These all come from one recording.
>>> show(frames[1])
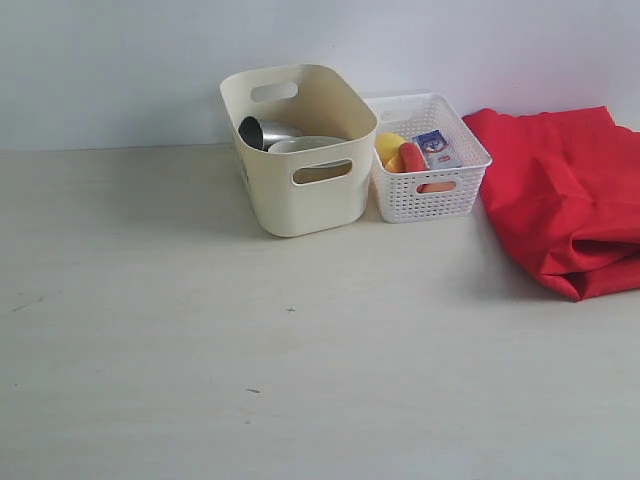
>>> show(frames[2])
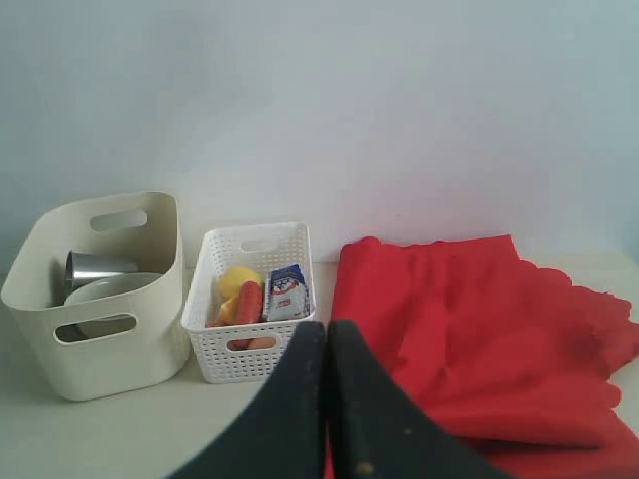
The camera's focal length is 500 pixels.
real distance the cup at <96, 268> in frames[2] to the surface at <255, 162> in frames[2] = 24.8 centimetres.
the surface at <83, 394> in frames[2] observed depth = 56.3 centimetres.
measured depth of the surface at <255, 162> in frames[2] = 69.2 centimetres.
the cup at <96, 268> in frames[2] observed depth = 65.3 centimetres.
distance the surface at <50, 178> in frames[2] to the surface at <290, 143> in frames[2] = 35.3 centimetres.
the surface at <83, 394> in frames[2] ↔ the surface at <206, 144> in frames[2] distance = 33.8 centimetres.
